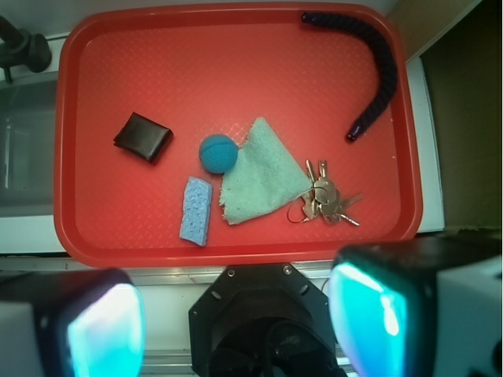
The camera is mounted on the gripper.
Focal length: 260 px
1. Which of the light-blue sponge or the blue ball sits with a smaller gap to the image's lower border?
the light-blue sponge
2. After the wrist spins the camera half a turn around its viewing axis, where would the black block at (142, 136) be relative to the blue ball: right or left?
right
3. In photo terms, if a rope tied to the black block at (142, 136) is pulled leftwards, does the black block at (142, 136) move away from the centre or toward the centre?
away from the centre
